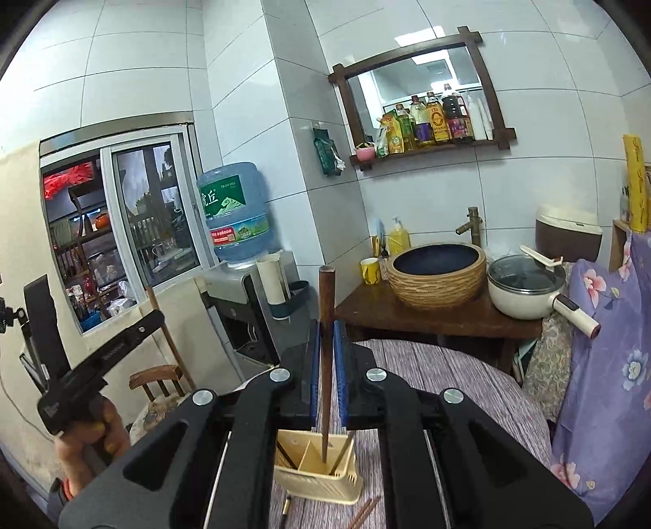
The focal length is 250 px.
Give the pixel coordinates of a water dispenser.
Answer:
(240,227)

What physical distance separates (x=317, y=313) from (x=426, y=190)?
742mm

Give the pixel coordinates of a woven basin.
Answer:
[437,273]

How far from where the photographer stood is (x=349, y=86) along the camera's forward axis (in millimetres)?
1003

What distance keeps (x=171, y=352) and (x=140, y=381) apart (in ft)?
0.712

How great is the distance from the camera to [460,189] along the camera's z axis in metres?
0.932

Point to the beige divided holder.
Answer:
[317, 474]

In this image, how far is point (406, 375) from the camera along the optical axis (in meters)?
0.553

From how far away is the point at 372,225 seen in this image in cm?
124.2

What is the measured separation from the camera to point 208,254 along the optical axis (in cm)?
111.3

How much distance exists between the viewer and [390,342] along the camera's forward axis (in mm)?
697

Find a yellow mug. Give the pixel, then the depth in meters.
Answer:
(370,270), 1.135 meters

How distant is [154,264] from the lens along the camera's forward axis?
91.6 centimetres

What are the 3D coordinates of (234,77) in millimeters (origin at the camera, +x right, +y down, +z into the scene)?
(-430, -874, 882)

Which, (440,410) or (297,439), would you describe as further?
(297,439)

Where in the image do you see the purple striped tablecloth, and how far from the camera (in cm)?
(448, 378), 49.8 cm

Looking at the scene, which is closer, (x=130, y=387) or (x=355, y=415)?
(x=355, y=415)

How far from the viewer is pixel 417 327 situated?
30.01 inches

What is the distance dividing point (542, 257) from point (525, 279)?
9.7cm

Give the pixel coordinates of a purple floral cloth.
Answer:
[606, 366]

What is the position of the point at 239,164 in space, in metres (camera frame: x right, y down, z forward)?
(-0.328, -0.373, 0.858)

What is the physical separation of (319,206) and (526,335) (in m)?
0.869
